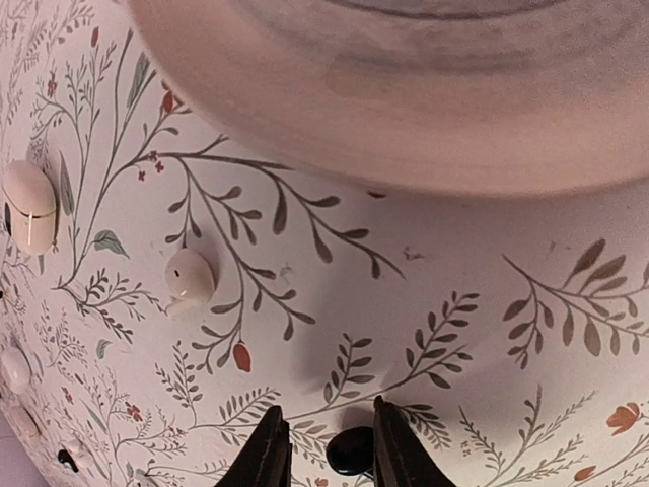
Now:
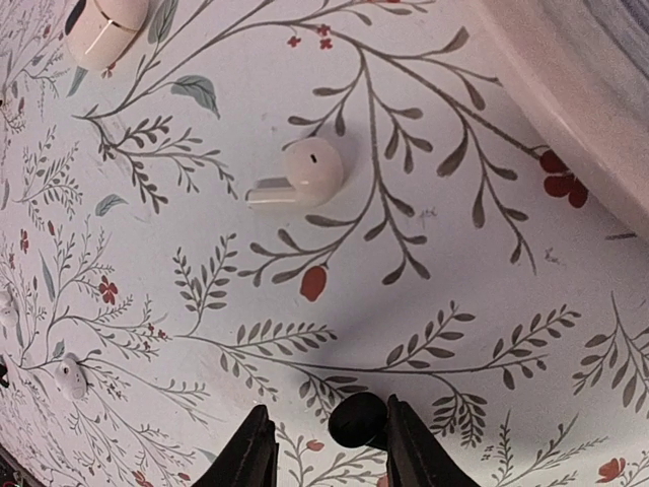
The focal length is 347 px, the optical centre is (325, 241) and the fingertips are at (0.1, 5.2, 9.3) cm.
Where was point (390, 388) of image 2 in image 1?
[342, 419]
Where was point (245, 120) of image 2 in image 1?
[143, 252]
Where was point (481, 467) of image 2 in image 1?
[468, 462]
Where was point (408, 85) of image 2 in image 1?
[221, 170]
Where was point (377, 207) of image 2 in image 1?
[249, 282]
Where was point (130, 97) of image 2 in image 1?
[76, 263]
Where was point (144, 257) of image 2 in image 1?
[140, 378]
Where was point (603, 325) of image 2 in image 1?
[514, 291]
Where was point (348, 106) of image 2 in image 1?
[193, 210]
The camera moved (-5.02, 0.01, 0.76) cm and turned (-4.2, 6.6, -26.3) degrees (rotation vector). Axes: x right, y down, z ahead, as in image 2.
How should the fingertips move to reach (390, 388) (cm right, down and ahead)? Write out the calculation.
Same point in image 1: (342, 419)
Lens distortion: noticeable, but triangulation still works here
Corrected for the turn = (342, 419) rotated by (4.2, -6.6, 26.3) degrees = (230, 371)
Shift in x = 230 - 390 = -160 px
Pixels from centre = 230 - 325 = -95 px
Depth = (focal length * move right - pixels from centre * move ahead) / shift = (347 * (-5.02) - (-95) * 0.76) / (-160) = (-1741.94 - (-72.2)) / (-160) = -1669.74 / (-160) = 10.4 cm
Right of the camera: about 2.1 cm
Down from the camera: about 4.7 cm
From the fingertips = (right, down, depth) - fingertips = (2.1, 4.7, 10.4) - (0.1, 5.2, 9.3) = (2.0, -0.5, 1.1) cm
Between the fingers? maybe
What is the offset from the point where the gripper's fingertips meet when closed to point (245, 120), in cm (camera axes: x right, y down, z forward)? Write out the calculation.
Same point in image 1: (143, 252)
Lens distortion: too large to triangulate
Estimated depth: about 10.3 cm
Right of the camera: about -2.5 cm
Down from the camera: about -3.8 cm
From the fingertips = (right, down, depth) - fingertips = (-2.5, -3.8, 10.3) - (0.1, 5.2, 9.3) = (-2.6, -9.0, 1.0) cm
Between the fingers? no
